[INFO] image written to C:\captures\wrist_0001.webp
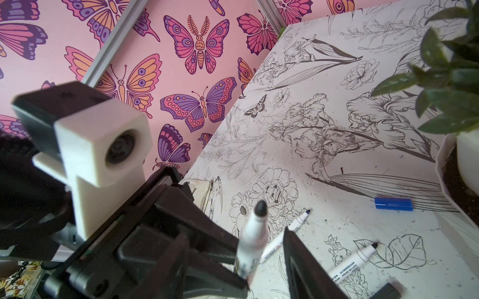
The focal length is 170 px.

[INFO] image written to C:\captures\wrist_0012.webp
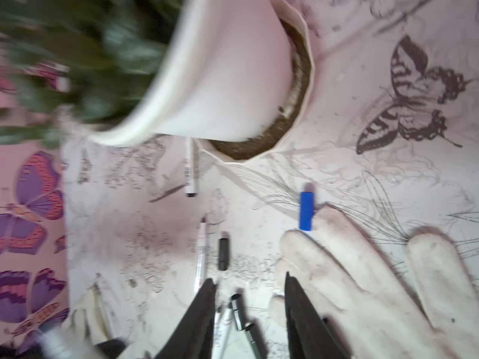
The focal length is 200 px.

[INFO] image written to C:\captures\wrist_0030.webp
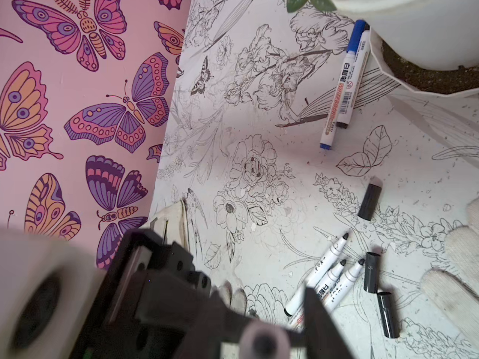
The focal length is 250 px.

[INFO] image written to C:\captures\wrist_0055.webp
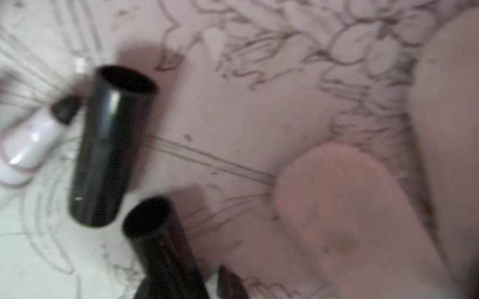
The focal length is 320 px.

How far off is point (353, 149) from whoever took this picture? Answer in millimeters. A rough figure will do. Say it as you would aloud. Eighty-one millimetres.
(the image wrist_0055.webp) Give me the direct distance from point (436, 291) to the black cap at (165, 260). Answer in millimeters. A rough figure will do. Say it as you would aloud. Seventy-six millimetres.
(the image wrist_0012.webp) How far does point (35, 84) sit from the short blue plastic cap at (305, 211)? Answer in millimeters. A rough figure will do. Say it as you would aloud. Two hundred thirteen millimetres.
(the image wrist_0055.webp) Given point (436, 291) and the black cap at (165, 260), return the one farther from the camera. Point (436, 291).
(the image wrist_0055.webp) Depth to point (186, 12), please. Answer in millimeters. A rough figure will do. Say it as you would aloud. Sixty-four millimetres.
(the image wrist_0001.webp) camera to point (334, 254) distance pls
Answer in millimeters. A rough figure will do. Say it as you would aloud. Two hundred thirty-three millimetres.
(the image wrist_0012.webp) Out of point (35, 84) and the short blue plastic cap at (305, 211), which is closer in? Point (35, 84).
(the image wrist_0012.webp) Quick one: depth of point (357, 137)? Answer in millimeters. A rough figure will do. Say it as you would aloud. One hundred seventy-three millimetres.
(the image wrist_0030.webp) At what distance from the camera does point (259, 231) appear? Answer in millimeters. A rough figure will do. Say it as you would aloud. Three hundred eighty-two millimetres.
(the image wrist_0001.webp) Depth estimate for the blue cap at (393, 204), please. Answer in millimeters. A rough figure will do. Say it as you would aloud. Two hundred five millimetres.
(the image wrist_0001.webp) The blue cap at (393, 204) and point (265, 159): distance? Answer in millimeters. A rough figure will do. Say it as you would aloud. Two hundred thirty millimetres.
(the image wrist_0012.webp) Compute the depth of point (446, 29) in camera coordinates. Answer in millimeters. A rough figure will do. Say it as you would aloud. One hundred thirty-eight millimetres.
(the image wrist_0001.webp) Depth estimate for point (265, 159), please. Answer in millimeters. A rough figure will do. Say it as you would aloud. Three hundred ninety-eight millimetres.
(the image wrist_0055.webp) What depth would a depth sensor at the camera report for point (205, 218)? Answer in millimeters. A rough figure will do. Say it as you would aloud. Eighty-nine millimetres.
